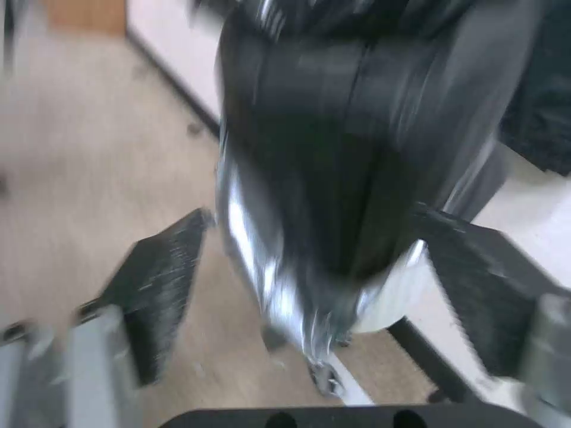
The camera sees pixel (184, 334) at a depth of 51.9 cm.
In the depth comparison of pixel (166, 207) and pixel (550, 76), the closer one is pixel (550, 76).
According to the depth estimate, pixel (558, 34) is 35.8 cm from the camera.
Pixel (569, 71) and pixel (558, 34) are 3.9 cm apart.
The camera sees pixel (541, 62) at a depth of 37.0 cm.
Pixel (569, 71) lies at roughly 36.6 cm from the camera.
